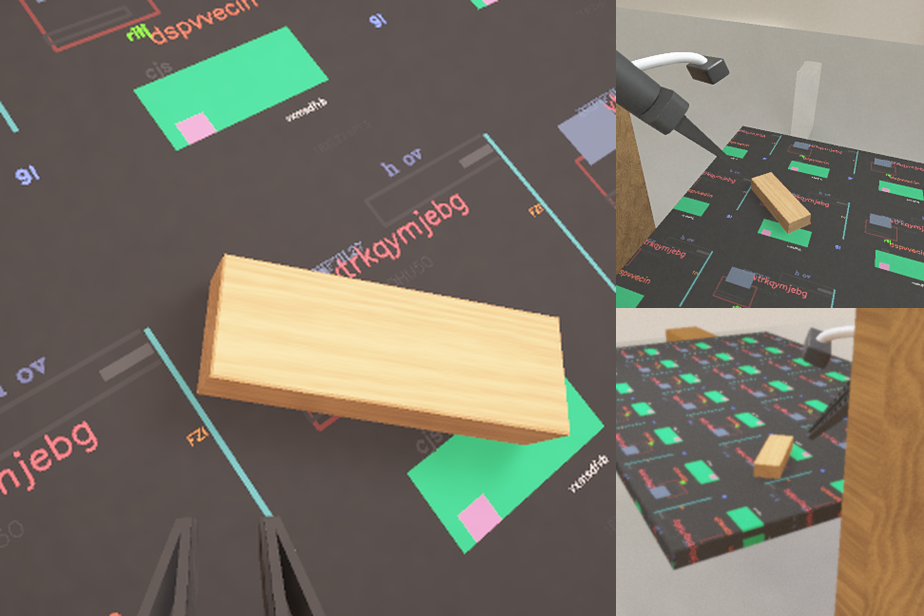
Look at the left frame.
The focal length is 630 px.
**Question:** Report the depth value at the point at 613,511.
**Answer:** 248 millimeters.

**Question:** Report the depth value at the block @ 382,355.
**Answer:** 211 millimeters.

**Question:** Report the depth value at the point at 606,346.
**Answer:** 274 millimeters.

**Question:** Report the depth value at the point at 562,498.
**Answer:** 243 millimeters.

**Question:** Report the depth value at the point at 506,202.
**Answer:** 285 millimeters.

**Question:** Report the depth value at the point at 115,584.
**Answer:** 182 millimeters.

